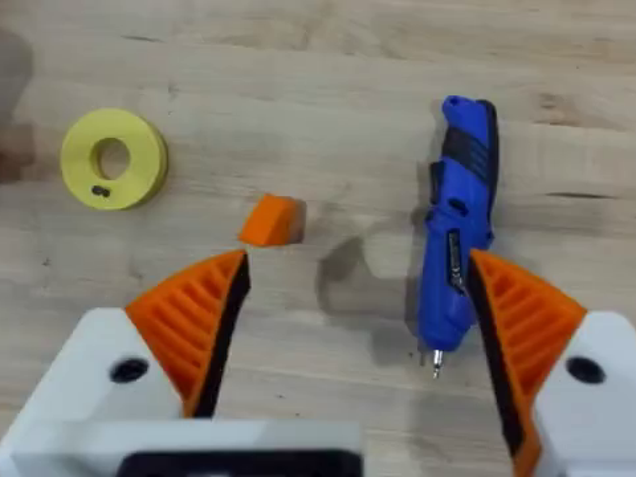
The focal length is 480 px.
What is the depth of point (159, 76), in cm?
42.9
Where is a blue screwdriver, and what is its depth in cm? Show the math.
Pixel: (465, 170)
Edge pixels: (449, 351), (470, 99)
Apparent span = √((470 - 449)² + (351 - 99)²) = 253 px
Physical span ≈ 19.7 cm
Depth = focal length · physical span / apparent span = 480 · 19.7 / 253 = 37.4 cm
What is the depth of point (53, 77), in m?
0.435
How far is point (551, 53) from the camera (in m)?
0.407
